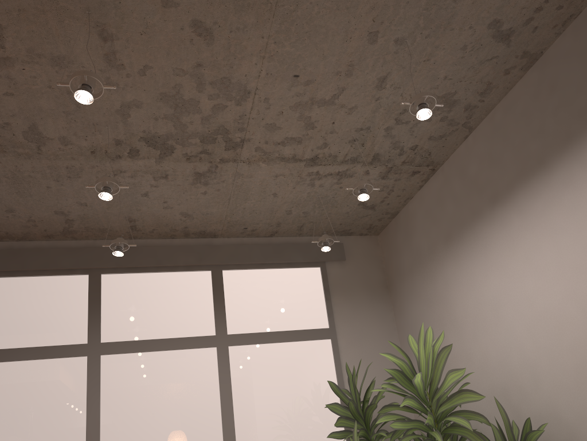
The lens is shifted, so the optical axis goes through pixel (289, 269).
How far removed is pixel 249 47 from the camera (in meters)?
2.53

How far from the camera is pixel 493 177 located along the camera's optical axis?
3292 mm

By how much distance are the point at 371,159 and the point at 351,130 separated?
42 cm

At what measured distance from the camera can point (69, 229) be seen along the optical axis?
4.12 meters

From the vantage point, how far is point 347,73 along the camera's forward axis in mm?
2794

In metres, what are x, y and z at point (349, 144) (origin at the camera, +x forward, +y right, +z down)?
(3.46, 0.41, -0.85)

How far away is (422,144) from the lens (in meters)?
3.56

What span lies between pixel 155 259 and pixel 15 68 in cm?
210

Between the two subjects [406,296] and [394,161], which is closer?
[394,161]

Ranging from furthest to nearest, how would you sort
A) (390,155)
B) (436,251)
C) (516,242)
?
(436,251) → (390,155) → (516,242)

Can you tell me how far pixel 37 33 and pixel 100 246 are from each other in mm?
2286

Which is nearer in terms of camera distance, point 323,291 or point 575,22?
point 575,22

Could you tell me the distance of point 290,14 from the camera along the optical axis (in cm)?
237

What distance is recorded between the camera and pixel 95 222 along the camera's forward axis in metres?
4.06

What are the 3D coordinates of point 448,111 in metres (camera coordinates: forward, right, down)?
(3.23, 1.01, -1.01)

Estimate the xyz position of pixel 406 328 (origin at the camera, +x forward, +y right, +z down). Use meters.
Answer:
(4.52, 1.04, 0.52)

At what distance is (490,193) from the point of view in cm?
332

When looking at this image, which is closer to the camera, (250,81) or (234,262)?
(250,81)

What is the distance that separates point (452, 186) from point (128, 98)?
2329 millimetres

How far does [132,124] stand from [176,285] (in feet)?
5.62

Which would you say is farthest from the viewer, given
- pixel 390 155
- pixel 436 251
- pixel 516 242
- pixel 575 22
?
pixel 436 251

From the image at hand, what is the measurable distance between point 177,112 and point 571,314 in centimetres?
245

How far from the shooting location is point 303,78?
2790 millimetres
